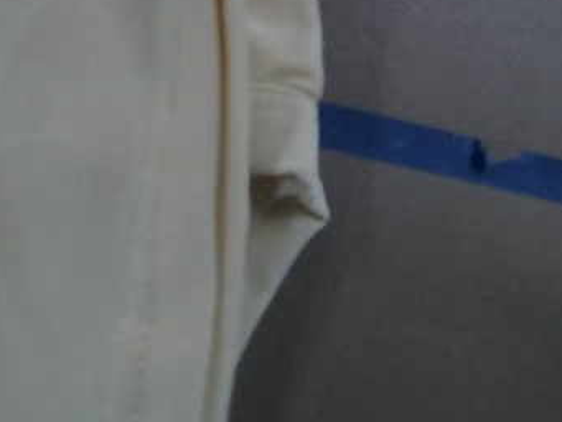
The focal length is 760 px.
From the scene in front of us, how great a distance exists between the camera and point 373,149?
0.162 m

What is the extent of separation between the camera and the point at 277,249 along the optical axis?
159 millimetres

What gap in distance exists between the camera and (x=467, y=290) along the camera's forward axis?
16.1 cm

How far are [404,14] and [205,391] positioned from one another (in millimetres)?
89

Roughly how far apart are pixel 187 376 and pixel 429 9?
0.092 metres

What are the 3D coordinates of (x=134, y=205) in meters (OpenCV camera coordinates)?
(-0.028, -0.001, 0.154)

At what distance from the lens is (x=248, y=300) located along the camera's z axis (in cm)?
15.7

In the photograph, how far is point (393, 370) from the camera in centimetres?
15.9

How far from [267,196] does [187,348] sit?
0.108 ft

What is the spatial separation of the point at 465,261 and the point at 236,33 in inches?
2.67

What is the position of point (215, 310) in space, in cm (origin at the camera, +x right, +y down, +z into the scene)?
(-1.2, 1.9, 15.2)

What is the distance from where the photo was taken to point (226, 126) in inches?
5.95

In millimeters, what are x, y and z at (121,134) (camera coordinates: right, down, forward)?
(-31, -15, 154)

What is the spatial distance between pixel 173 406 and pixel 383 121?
7.1 centimetres

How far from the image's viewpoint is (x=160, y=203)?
0.153 m

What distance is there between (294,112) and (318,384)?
0.181 ft

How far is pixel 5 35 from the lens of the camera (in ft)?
0.513

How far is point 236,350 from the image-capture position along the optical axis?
0.155 m
